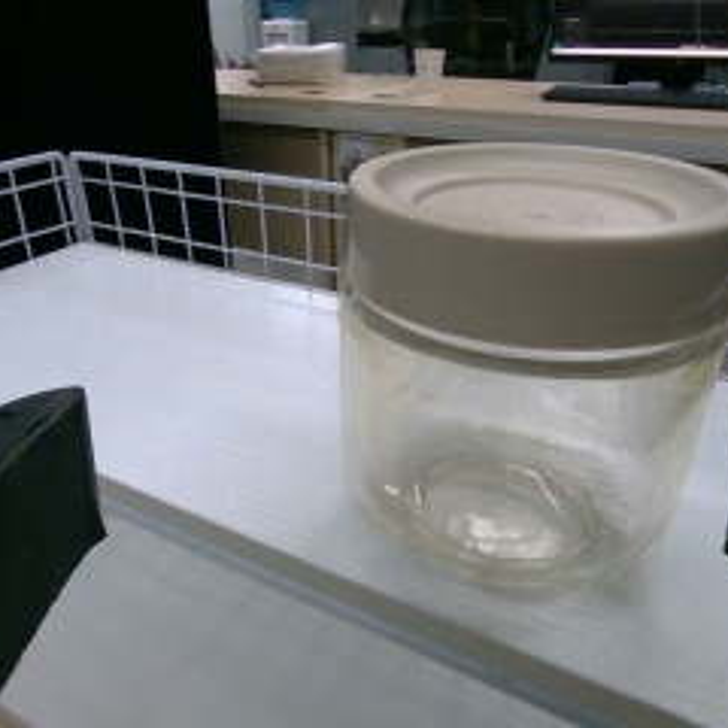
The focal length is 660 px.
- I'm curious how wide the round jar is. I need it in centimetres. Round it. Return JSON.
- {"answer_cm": 8}
